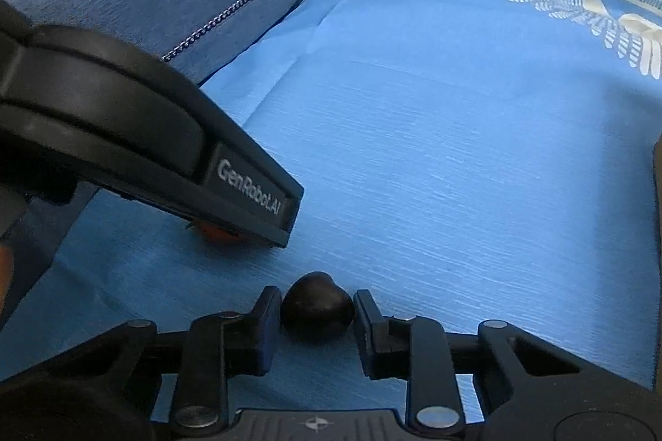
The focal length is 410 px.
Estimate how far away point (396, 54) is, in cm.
28.6
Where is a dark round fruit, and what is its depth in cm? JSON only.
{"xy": [317, 312], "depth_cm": 13.5}
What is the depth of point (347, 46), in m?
0.297
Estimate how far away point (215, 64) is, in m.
0.304
